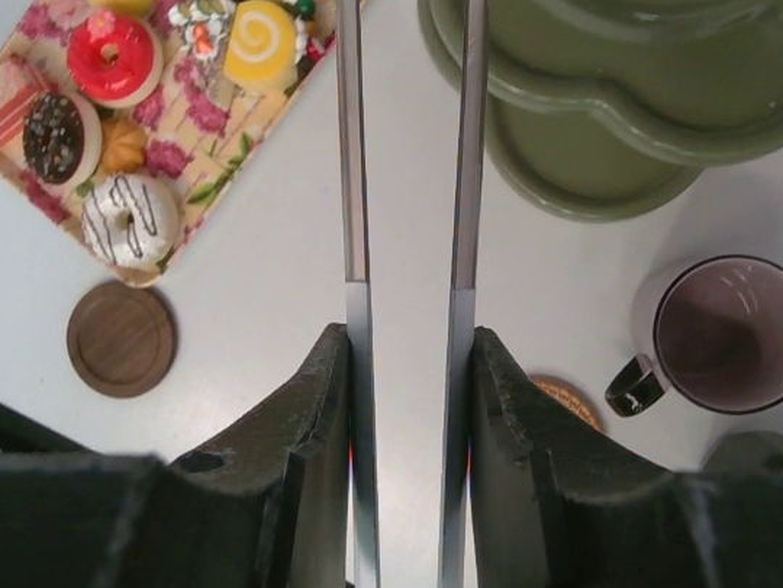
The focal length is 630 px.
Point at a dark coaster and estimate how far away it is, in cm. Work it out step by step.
Pixel: (121, 324)
Opposite edges: (106, 393), (135, 290)
Apparent size = √((135 − 106)² + (393 − 290)²) = 107 px
True size ≈ 8.3 cm
Distance from the camera = focal length × true size ÷ apparent size = 630 × 8.3 ÷ 107 = 48.9 cm
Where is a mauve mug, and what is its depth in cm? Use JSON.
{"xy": [722, 312], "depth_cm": 42.0}
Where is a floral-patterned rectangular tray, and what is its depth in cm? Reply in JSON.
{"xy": [206, 134], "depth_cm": 46.9}
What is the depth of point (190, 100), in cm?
47.0
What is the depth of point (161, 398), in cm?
47.8
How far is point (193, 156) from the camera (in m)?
0.471
